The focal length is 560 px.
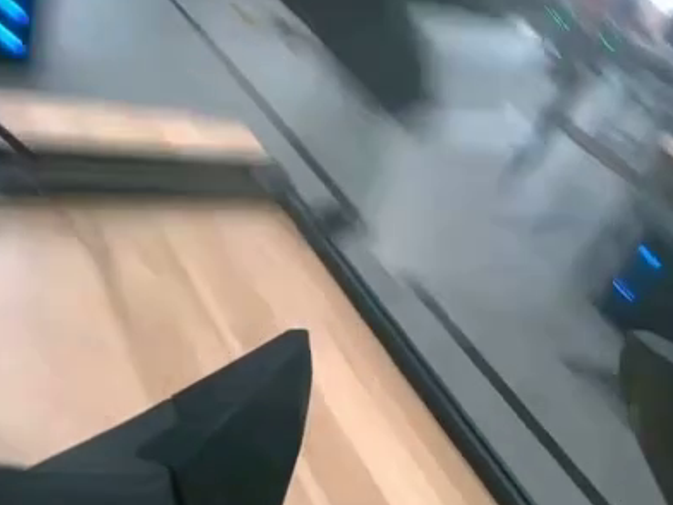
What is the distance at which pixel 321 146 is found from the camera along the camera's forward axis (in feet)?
9.845

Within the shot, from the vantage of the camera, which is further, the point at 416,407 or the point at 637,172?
the point at 637,172

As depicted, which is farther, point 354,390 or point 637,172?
point 637,172

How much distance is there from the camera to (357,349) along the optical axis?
564mm

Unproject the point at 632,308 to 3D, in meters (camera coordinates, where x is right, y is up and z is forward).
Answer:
(1.555, -0.292, 2.727)

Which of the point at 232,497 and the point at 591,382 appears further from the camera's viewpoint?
the point at 591,382

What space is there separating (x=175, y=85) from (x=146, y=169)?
94.95 inches

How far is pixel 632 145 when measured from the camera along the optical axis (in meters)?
3.122

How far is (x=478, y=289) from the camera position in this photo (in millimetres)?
2571

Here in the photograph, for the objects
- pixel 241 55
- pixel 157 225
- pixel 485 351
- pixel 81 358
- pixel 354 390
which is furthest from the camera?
pixel 241 55

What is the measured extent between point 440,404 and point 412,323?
5.497 feet

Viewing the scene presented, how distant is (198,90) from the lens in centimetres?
292.8

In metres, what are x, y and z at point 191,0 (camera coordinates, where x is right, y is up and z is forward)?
(-0.957, 1.691, 3.899)

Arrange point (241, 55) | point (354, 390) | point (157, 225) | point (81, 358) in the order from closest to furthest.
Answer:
1. point (81, 358)
2. point (354, 390)
3. point (157, 225)
4. point (241, 55)

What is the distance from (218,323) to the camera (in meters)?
0.522

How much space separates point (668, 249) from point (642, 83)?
1.172 metres

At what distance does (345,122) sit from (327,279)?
9.421ft

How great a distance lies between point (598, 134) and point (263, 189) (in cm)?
315.3

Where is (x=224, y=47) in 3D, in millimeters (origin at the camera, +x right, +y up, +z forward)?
(-672, 1254, 3521)

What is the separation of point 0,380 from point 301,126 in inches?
110.39

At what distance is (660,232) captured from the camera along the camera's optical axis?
262.4cm

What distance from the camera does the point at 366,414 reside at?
1.638 feet

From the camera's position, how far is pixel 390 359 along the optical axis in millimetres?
569
